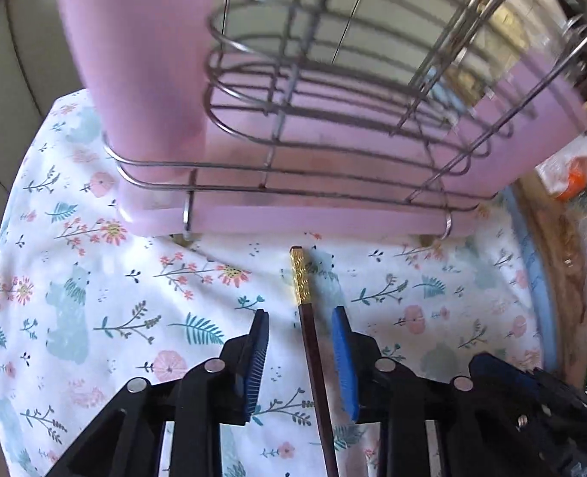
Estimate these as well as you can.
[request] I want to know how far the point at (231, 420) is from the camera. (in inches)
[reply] approx. 2.6 inches
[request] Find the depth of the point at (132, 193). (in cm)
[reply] approx. 12.5 centimeters
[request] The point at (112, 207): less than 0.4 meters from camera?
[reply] yes
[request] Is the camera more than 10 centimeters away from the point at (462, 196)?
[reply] yes
